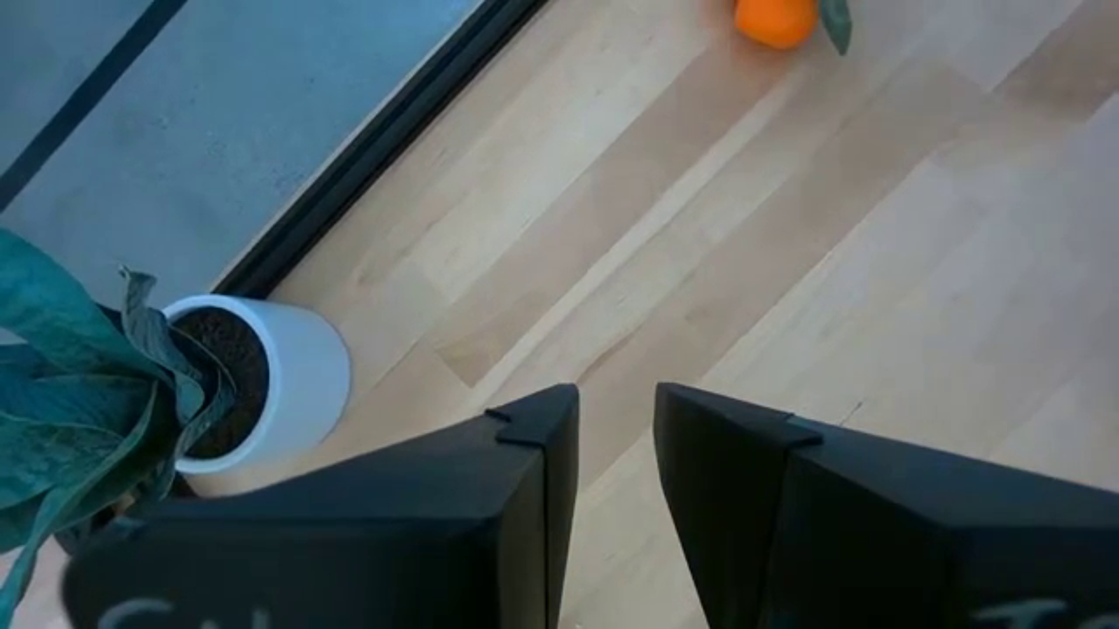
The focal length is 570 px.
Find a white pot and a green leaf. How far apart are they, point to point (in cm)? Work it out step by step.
White pot: pixel (305, 350), depth ≈ 31.0 cm
Green leaf: pixel (48, 308), depth ≈ 21.8 cm
Offset in the image plane ≈ 6.2 cm
Depth offset = 31.0 - 21.8 = 9.2 cm
Total distance = sqrt(offset in the image plane^2 + depth offset^2) = sqrt(6.2^2 + 9.2^2) = 11.1 cm
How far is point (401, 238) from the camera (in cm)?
36.6
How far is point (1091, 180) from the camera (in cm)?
31.6
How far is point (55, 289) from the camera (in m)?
0.216
